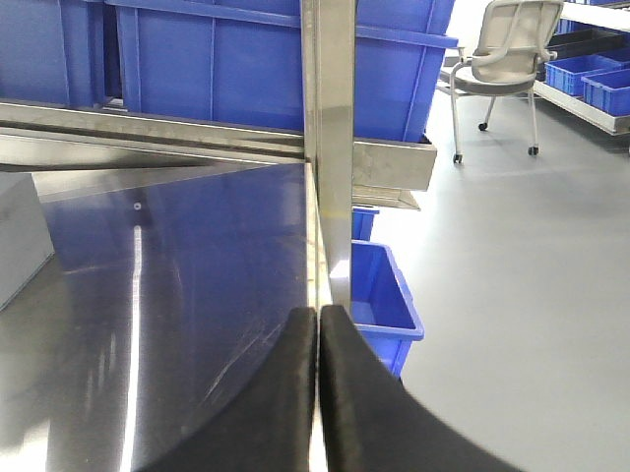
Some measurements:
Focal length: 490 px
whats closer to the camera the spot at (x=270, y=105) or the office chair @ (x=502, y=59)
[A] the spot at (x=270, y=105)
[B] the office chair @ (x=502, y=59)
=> A
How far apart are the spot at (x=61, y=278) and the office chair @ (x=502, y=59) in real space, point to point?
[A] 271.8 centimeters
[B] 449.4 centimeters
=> A
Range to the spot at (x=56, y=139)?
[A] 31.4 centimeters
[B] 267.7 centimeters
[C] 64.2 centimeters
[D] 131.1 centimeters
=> C
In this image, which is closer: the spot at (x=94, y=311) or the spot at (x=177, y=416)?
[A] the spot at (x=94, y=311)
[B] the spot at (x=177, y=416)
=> B
